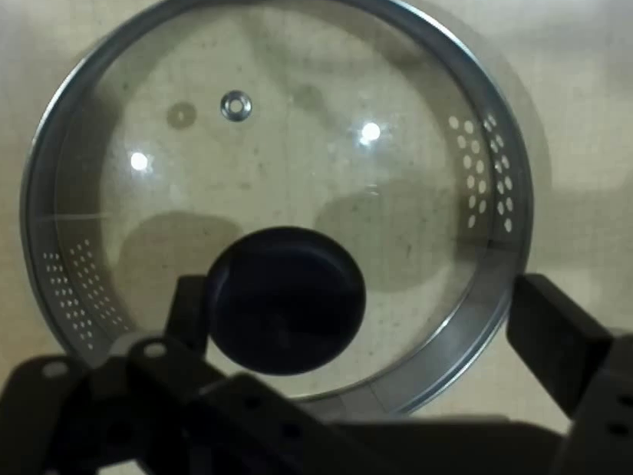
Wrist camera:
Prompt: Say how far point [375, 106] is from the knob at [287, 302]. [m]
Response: 0.105

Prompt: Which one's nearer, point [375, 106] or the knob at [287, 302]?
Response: knob at [287, 302]

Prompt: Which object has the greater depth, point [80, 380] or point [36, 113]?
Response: point [36, 113]

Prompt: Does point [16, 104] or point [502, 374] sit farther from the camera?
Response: point [502, 374]

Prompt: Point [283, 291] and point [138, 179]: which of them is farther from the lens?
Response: point [138, 179]

